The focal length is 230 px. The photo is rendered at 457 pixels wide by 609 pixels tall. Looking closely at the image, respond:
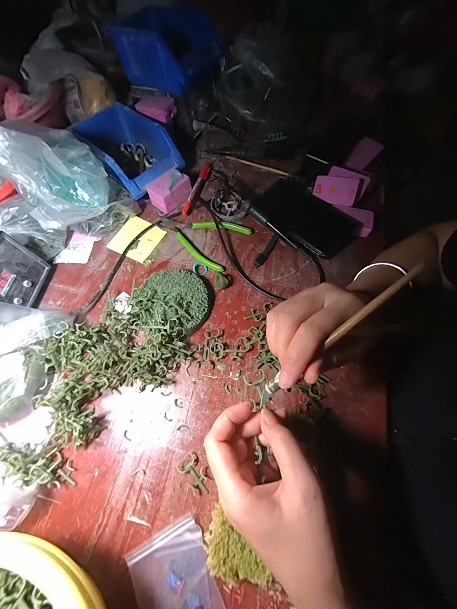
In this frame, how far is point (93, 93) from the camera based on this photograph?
17.65 inches

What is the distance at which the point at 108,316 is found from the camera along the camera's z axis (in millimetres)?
333

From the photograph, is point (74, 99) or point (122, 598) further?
point (74, 99)

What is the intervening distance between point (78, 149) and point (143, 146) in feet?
0.569

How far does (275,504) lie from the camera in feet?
0.520

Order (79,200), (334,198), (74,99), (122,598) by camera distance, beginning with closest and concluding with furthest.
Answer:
(122,598), (79,200), (334,198), (74,99)

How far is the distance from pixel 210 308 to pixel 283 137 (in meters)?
0.436

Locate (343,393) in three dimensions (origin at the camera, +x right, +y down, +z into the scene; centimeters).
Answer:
(14.0, 10.8, 28.6)

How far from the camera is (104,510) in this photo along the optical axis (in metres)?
0.244

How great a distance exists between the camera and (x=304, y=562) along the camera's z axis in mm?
143

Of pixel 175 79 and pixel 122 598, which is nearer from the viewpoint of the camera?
pixel 122 598

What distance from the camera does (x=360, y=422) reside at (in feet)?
0.897

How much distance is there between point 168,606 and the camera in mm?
211

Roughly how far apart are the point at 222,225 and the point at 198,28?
14.28 inches

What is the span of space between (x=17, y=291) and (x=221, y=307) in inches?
10.92

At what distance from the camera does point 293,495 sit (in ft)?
0.514

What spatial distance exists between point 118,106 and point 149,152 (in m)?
0.090

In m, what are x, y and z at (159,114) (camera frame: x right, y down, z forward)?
(-0.129, -0.356, 0.437)

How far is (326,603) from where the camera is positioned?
13.9 cm

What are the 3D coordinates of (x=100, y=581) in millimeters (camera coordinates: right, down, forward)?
(-119, 257, 217)

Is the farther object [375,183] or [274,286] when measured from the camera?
[375,183]

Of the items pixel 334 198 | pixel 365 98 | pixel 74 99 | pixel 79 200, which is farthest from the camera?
pixel 365 98

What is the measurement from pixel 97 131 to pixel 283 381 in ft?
1.795
